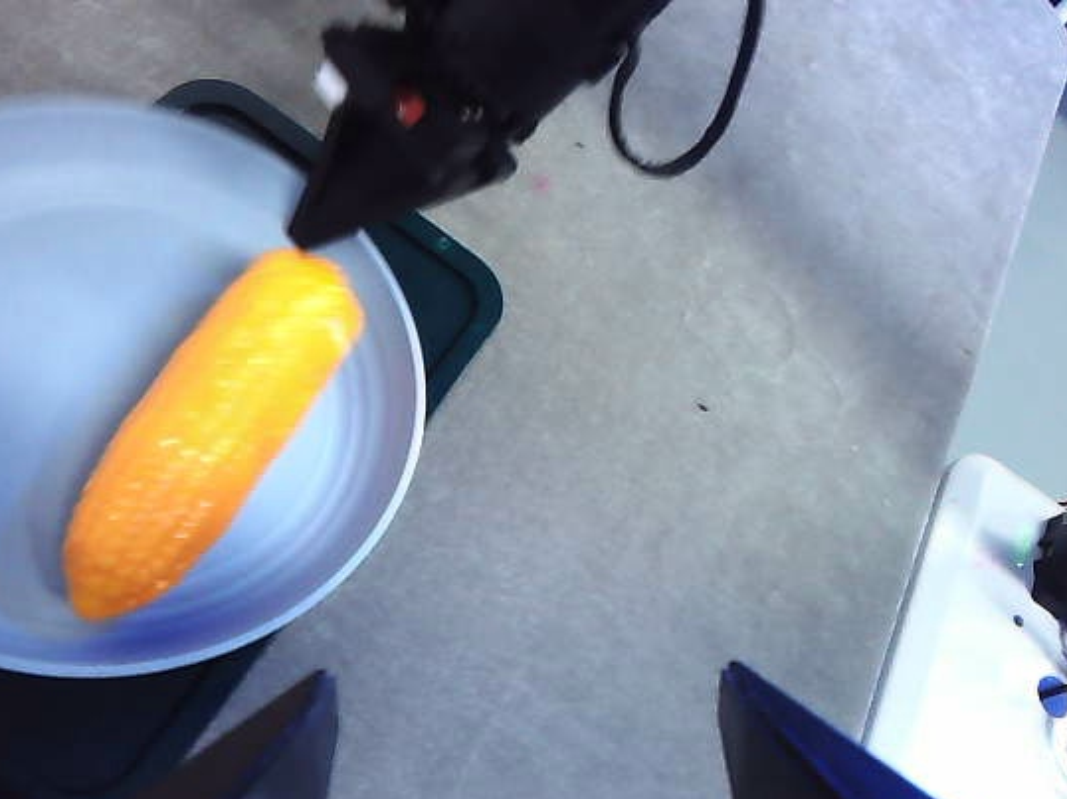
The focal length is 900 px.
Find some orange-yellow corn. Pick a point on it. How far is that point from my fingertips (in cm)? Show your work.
Where the fingertips would meet: pixel (538, 691), depth: about 12.3 cm
Orange-yellow corn: pixel (210, 455), depth: about 28.5 cm
Forward = object depth - fingertip depth = 28.5 - 12.3 = 16.2 cm
Right of the fingertips: about -10.2 cm
Down from the fingertips: about -3.6 cm
Total distance = sqrt(forward^2 + right^2 + down^2) = sqrt(16.2^2 + (-10.2)^2 + (-3.6)^2) = 19.5 cm
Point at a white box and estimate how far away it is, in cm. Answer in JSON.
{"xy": [1012, 655], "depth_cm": 43.7}
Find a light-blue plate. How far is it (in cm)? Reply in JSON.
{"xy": [2, 238], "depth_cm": 32.4}
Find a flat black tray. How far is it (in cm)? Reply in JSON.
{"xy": [460, 297], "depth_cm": 39.6}
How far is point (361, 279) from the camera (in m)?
0.348
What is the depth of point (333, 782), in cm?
30.9
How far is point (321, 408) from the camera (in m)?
0.351
